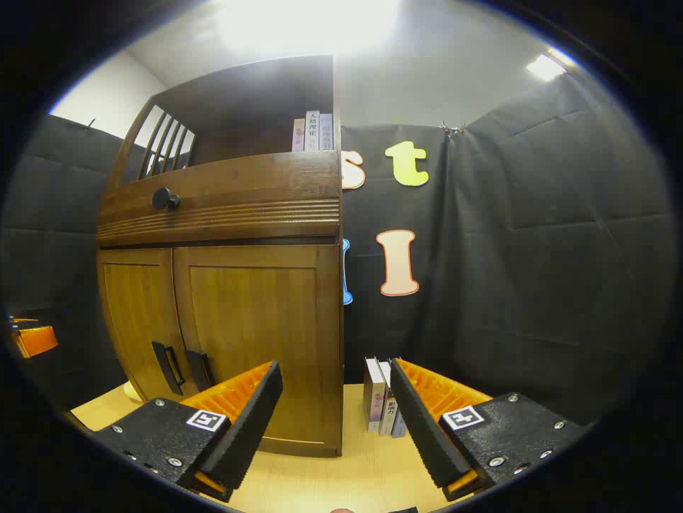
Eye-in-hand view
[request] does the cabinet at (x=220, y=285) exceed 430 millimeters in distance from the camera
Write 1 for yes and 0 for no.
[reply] 0
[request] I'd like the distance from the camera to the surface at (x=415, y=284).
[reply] ~98.0 centimeters
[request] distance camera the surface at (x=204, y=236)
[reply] ~30.8 centimeters
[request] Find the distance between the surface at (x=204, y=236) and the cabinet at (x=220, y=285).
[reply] ~9.0 centimeters
